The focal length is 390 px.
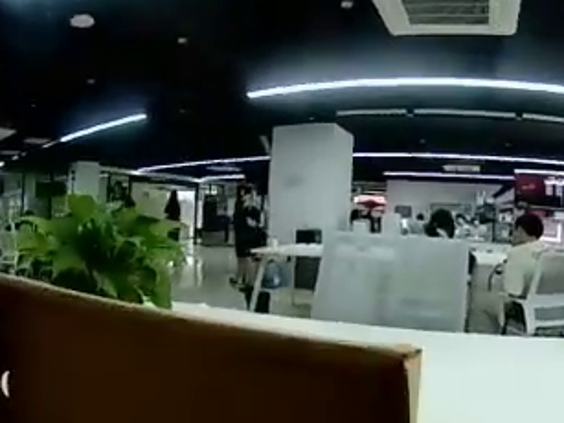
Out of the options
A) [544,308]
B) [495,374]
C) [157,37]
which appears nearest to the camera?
[495,374]

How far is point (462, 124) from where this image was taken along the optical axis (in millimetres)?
4439

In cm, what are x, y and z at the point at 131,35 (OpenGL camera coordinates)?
(-143.5, 154.0, -301.1)

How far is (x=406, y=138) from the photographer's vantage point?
4694mm

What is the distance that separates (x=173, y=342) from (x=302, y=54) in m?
3.605

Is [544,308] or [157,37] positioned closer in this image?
[544,308]

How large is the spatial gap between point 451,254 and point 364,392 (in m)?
1.027

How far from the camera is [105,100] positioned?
441.5 centimetres

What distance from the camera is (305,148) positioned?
16.692ft

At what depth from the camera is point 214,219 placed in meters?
5.439

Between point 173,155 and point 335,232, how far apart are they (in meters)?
4.697

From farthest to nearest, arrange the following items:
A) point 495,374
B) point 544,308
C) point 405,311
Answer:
1. point 544,308
2. point 405,311
3. point 495,374

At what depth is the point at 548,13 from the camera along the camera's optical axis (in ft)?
6.797

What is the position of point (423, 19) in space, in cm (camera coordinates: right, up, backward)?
(89.5, 140.3, -238.7)

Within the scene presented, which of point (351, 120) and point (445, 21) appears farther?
point (351, 120)

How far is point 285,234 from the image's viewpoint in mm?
5083

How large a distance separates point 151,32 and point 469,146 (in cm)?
388.2

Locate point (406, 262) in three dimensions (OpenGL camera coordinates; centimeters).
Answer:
(36.1, -14.6, -107.2)

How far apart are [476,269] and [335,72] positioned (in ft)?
7.729

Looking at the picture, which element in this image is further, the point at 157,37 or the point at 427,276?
the point at 157,37

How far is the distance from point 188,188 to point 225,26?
3023 millimetres

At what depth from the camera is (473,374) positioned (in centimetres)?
61.1

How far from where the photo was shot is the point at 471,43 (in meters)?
2.780
